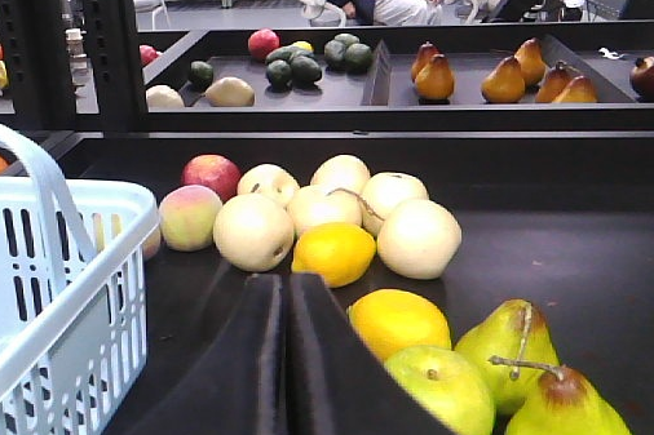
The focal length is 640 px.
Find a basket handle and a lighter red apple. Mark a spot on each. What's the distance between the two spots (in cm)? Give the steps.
Basket handle: pixel (40, 165), depth ≈ 36.6 cm
Lighter red apple: pixel (189, 208), depth ≈ 71.8 cm
Offset across the image ≈ 6.0 cm
Depth offset = 71.8 - 36.6 = 35.2 cm
Distance = √(offset across the image² + depth offset²) = √(6.0² + 35.2²) = 35.7 cm
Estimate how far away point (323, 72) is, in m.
1.491
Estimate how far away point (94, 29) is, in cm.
89.5
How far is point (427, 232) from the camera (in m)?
0.630
